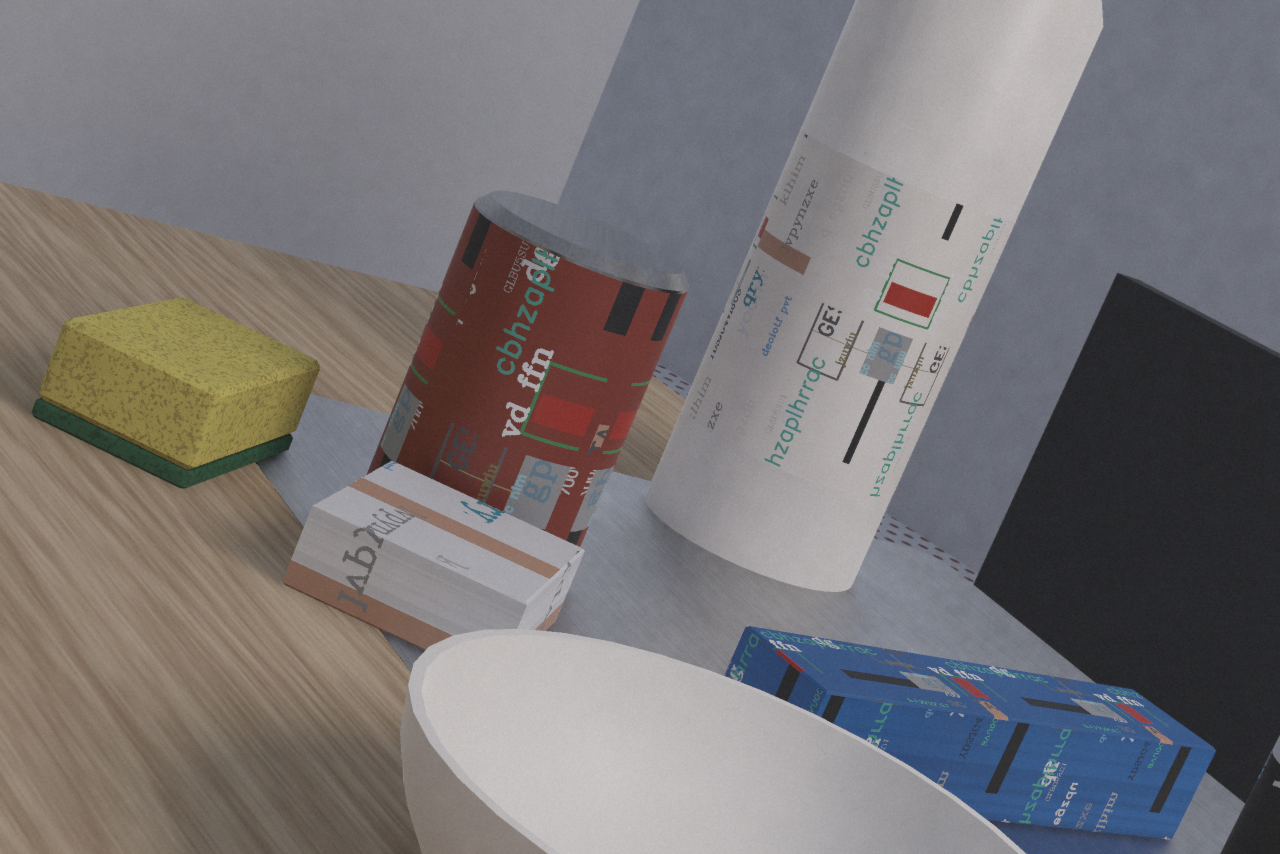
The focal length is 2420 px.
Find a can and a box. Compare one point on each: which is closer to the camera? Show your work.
Can: pixel (534, 361), depth ~ 74.7 cm
Box: pixel (429, 560), depth ~ 67.8 cm
Compare the depths: 67.8 < 74.7
Closer to the camera: box
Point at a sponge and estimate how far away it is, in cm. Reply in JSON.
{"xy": [175, 389], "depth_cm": 72.6}
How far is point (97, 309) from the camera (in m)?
0.89
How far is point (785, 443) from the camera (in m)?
0.89
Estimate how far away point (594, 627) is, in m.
0.76
